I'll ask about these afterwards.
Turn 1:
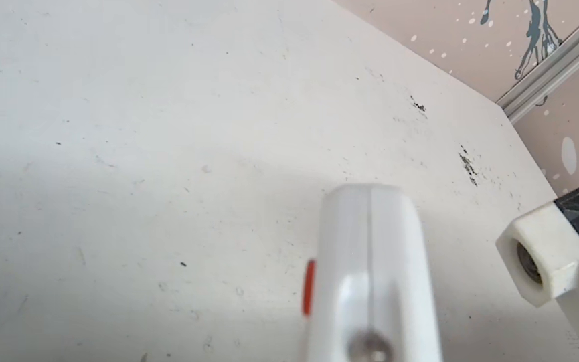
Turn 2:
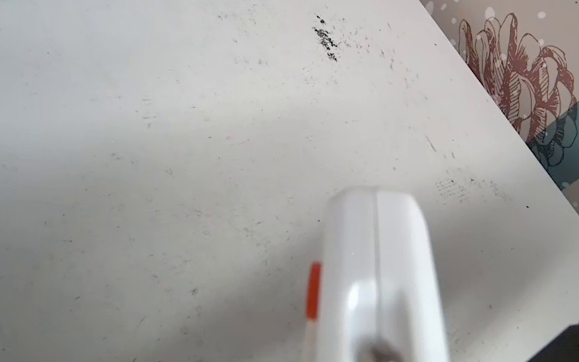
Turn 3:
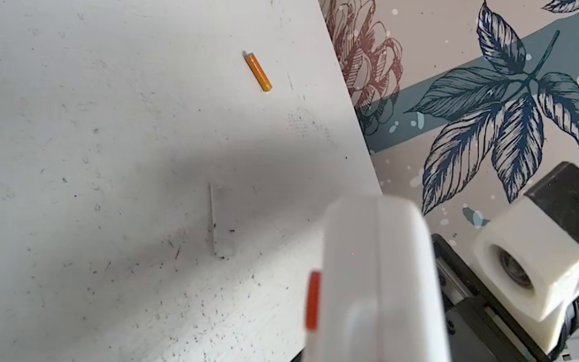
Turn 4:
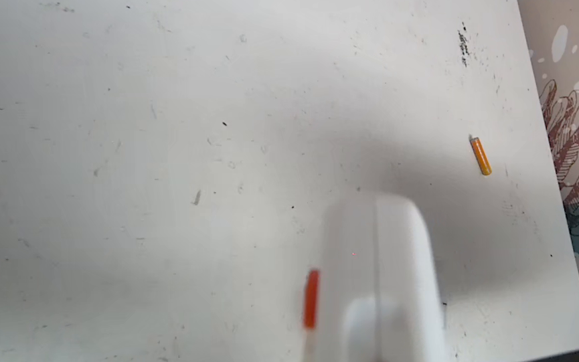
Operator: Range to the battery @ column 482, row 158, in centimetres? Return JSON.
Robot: {"result_cm": 50.3}
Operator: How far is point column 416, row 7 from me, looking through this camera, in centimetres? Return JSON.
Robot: {"result_cm": 48.3}
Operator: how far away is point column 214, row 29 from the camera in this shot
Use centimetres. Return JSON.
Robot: {"result_cm": 28.7}
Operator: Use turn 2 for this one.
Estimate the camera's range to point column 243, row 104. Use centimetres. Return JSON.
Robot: {"result_cm": 38.7}
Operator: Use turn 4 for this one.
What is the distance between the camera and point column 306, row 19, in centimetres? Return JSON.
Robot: {"result_cm": 34.9}
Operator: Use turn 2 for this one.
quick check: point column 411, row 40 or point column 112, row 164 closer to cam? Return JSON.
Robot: {"result": "point column 112, row 164"}
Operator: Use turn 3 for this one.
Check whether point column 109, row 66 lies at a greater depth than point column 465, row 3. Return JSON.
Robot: {"result": false}
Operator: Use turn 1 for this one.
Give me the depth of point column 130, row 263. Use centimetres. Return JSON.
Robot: {"result_cm": 21.1}
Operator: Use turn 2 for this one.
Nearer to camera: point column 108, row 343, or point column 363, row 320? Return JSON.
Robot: {"result": "point column 363, row 320"}
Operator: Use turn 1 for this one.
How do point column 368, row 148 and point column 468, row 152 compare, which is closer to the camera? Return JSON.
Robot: {"result": "point column 368, row 148"}
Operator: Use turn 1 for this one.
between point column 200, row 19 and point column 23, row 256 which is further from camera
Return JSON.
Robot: {"result": "point column 200, row 19"}
